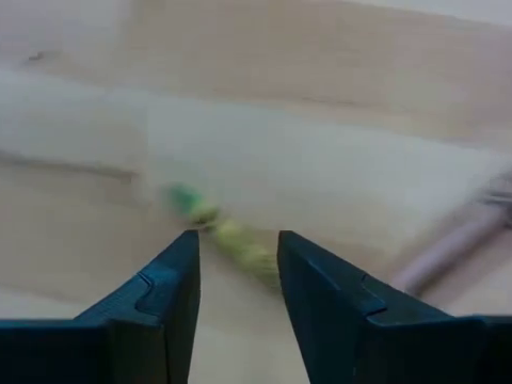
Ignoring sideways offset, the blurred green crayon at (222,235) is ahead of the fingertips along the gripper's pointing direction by 2.5 cm.
